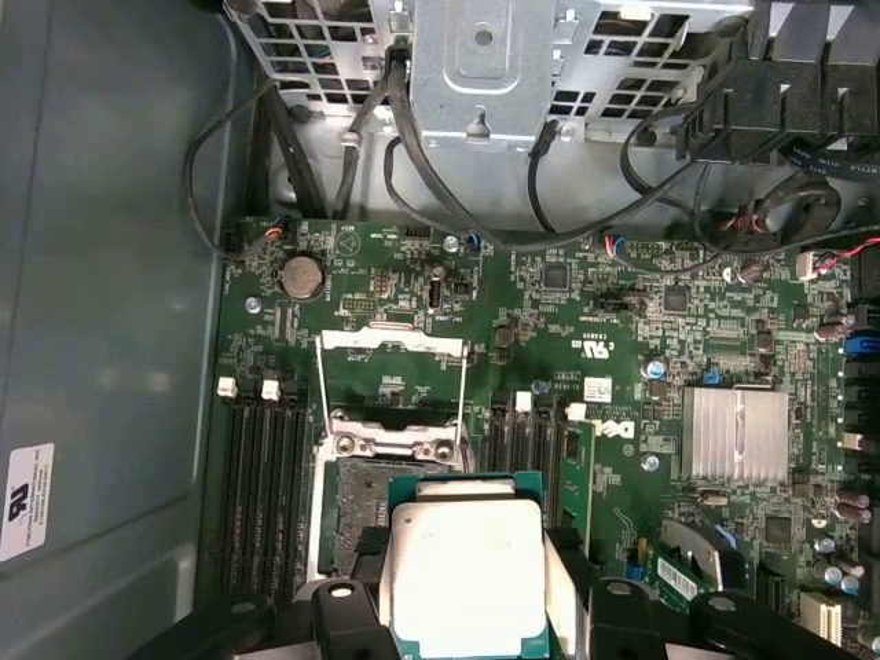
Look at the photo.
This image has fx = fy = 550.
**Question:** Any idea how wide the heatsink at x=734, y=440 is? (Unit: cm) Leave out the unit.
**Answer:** 4.5

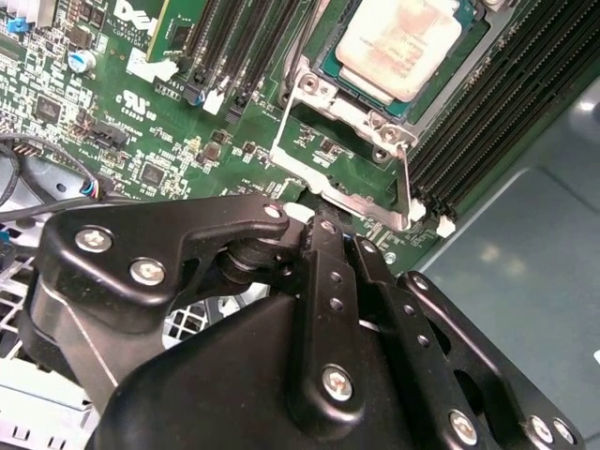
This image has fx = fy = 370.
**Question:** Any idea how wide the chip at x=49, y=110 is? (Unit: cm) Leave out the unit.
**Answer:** 1.2

